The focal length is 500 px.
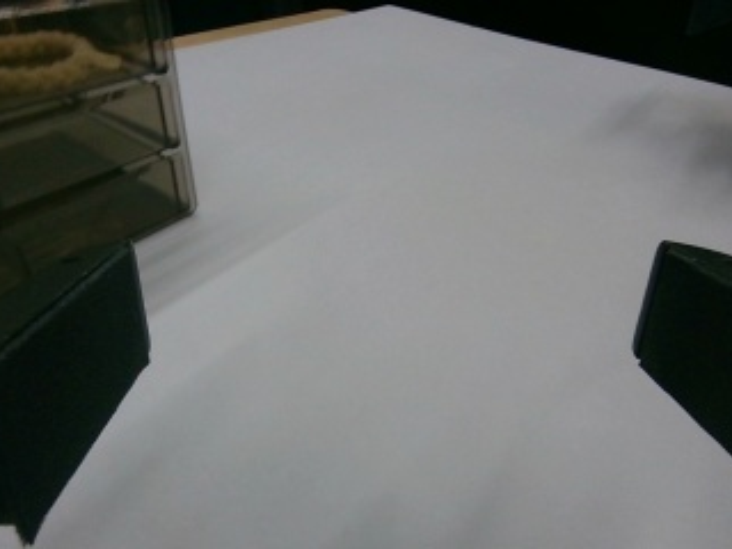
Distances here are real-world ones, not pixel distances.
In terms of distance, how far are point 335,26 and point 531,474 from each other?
21.73 inches

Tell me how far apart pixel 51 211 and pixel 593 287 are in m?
0.233

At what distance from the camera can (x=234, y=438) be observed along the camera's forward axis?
0.155 m

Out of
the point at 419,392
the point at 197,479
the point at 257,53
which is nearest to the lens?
the point at 197,479

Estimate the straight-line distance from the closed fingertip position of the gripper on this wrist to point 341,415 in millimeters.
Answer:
68

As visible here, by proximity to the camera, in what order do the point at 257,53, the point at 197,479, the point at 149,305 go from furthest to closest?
the point at 257,53 > the point at 149,305 > the point at 197,479

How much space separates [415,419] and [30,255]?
0.525 feet

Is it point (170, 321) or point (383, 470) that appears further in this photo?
point (170, 321)

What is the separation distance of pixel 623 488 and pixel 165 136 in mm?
220

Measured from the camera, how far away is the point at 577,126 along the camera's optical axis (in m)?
0.379

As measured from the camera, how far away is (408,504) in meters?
0.144

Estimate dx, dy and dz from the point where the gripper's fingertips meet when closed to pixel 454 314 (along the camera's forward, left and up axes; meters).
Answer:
(0.095, -0.029, -0.010)

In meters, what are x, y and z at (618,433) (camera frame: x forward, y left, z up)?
(0.169, -0.086, -0.054)

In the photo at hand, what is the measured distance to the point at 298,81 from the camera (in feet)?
1.362

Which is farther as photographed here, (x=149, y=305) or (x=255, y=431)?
(x=149, y=305)

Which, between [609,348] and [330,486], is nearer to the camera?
[330,486]

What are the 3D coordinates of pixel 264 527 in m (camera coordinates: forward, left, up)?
(0.135, 0.028, -0.069)

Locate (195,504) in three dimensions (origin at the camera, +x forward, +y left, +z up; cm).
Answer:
(13.8, 4.8, -6.5)

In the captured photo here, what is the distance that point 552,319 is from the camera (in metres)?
0.211

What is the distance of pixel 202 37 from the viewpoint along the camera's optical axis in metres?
0.559

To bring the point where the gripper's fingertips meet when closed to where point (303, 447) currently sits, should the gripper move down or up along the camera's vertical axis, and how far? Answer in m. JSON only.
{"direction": "down", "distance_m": 0.048}

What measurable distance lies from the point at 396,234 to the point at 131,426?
0.485 feet

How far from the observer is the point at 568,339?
0.202 metres

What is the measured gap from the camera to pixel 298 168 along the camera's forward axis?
29.6 centimetres

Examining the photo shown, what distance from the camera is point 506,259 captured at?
0.789ft

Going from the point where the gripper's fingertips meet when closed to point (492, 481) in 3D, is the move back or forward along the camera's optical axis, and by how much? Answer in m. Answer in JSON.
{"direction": "forward", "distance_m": 0.039}

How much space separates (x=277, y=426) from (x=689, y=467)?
0.439 ft
